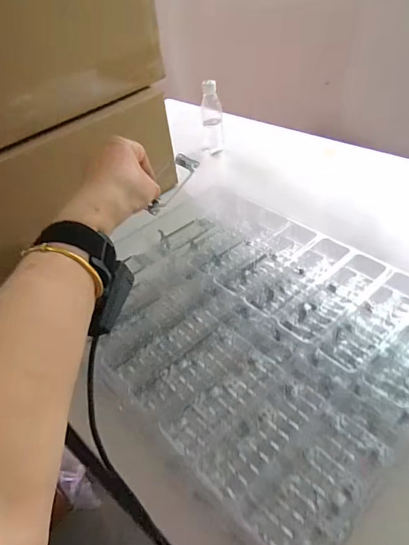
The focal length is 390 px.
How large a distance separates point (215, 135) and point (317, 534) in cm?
88.3

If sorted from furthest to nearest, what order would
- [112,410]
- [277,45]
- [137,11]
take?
1. [277,45]
2. [137,11]
3. [112,410]

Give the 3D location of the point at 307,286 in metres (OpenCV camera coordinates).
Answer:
(0.135, 0.019, 0.520)

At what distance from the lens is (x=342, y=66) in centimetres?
151.7

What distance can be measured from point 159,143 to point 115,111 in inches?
4.27

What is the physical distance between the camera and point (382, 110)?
146.9 centimetres

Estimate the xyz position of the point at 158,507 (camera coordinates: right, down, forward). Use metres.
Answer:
(-0.055, 0.278, 0.468)

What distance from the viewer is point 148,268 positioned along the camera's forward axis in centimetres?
58.0

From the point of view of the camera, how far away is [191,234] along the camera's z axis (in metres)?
0.611

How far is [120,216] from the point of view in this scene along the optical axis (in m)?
0.353

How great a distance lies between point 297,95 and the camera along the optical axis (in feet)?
5.651

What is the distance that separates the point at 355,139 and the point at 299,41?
1.564 feet

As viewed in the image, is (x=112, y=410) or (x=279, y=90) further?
(x=279, y=90)

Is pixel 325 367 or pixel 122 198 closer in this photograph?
pixel 122 198

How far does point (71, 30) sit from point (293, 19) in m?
1.273

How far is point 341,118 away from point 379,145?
0.189m

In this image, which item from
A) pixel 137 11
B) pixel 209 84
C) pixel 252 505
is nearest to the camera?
pixel 252 505

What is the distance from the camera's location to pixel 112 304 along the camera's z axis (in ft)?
1.171

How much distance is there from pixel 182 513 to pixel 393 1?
5.241 feet

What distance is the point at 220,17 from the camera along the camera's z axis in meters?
1.827

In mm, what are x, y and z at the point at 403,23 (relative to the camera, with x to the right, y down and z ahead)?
(670, -839, 1326)

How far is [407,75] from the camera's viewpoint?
137.9 cm

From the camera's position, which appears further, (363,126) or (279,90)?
(279,90)
